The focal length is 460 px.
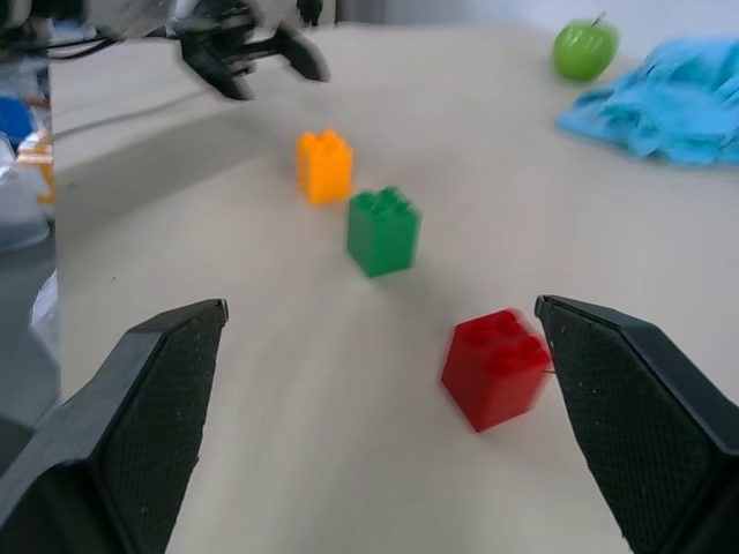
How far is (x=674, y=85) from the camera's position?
441 mm

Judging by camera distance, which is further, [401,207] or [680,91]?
[680,91]

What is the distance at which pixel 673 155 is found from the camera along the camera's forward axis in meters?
0.417

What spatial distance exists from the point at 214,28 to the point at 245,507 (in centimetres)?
32.3

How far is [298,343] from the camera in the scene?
224 mm

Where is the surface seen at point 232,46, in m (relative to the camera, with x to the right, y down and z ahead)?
(-0.102, -0.178, 0.355)

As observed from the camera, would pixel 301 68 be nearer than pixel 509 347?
No

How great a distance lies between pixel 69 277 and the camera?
0.249 meters

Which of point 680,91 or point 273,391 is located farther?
point 680,91

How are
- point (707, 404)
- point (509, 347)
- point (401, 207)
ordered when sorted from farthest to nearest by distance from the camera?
point (401, 207) → point (509, 347) → point (707, 404)

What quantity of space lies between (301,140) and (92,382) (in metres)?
0.272

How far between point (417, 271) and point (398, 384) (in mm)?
84

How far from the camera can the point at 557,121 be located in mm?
468

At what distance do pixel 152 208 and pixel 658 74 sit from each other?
48.7cm

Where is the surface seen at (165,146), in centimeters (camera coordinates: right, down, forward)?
(-16.3, -10.6, 37.6)

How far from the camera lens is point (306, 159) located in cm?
31.2

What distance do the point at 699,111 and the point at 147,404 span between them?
52.1cm

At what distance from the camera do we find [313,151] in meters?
0.305

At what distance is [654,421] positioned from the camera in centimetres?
6.5

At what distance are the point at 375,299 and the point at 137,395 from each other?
7.62 inches

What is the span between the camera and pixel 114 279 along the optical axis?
0.821 feet

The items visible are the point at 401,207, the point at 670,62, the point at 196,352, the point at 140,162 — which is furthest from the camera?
the point at 670,62

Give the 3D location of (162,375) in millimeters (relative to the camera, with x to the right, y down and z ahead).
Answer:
(-30, 15, 69)
